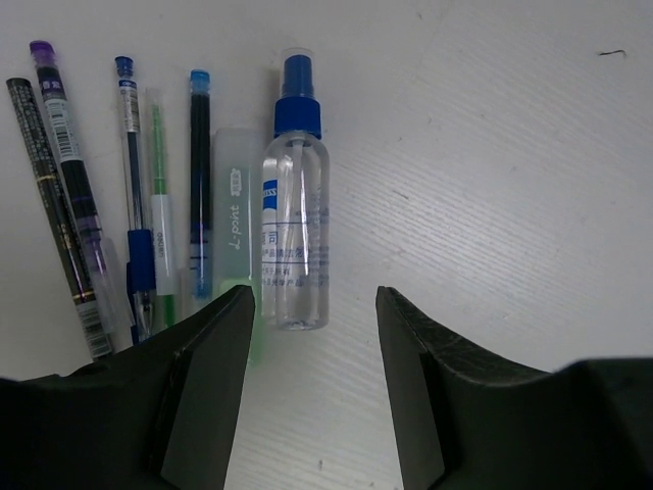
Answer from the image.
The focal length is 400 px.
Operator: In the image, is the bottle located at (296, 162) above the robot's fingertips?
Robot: yes
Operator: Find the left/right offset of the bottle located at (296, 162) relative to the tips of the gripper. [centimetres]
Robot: 0.9 cm left
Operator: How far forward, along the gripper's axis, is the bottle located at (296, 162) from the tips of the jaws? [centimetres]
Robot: 6.4 cm
